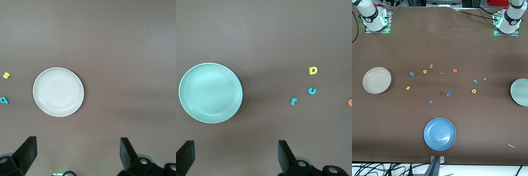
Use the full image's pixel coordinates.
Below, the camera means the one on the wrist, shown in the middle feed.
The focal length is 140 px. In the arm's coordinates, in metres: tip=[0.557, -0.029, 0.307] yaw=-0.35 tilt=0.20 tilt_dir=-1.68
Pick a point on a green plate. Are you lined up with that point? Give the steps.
Green plate: pixel (210, 92)
Spot straight below the gripper: (237, 83)
Gap right in the image: about -0.089 m
Gap up in the image: about -0.029 m
Image right, in the arm's axes = (cos(yaw), sin(yaw)) = (cos(-0.35), sin(-0.35)) = (0.939, -0.343)
Image up, in the arm's axes = (-sin(yaw), cos(yaw)) = (0.343, 0.939)
Move = gap right * image right + gap up * image up = -0.089 * (0.939, -0.343) + (-0.029) * (0.343, 0.939) = (-0.094, 0.003) m
Goal = tip + move = (0.557, -0.029) + (-0.094, 0.003) = (0.463, -0.026) m
Length of the move = sqrt((-0.094)^2 + 0.003^2) = 0.094 m
Lined up (within 0.02 m)? 0.094 >= 0.02, so no
